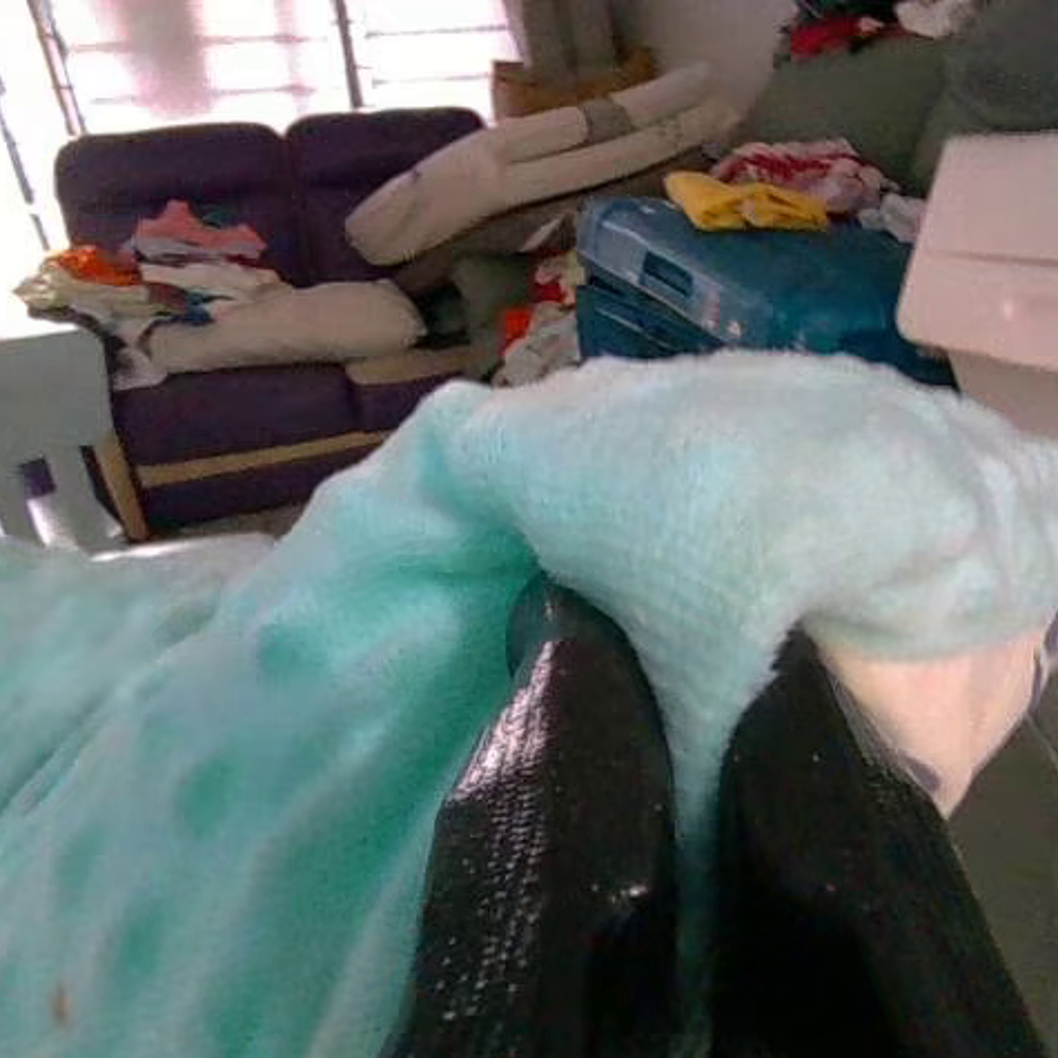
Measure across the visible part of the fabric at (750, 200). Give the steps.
Physical size ≈ 19.3 cm
Edge pixels: (676, 200), (820, 200)
Size in the image = 820 - 676 = 144 px
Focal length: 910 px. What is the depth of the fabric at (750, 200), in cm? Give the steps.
Depth = focal length · physical size / size in the image = 910 · 19.3 / 144 = 122.0 cm
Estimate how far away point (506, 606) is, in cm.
10.5
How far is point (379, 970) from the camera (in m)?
0.086
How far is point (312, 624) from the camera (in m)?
0.113
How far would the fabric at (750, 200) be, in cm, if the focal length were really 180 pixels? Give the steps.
Depth = focal length · physical size / size in the image = 180 · 19.3 / 144 = 24.1 cm
